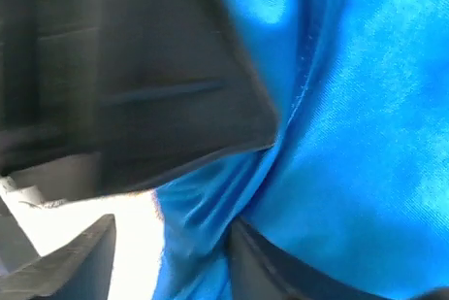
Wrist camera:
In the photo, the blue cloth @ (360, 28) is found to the right of the gripper.
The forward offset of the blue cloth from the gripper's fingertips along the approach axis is 28 mm.
